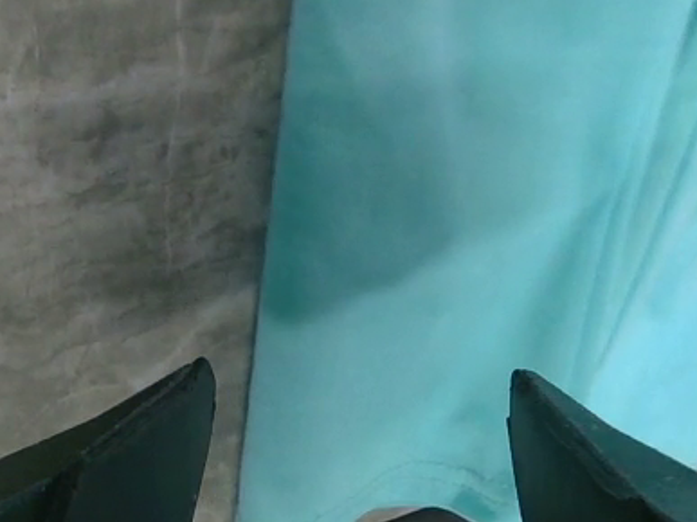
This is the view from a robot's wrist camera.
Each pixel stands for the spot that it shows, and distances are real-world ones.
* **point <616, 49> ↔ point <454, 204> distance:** 0.058 m
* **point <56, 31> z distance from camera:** 0.131 m
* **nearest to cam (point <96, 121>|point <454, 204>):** Point <96, 121>
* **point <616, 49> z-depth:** 0.184 m
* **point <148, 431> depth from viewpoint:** 0.111 m
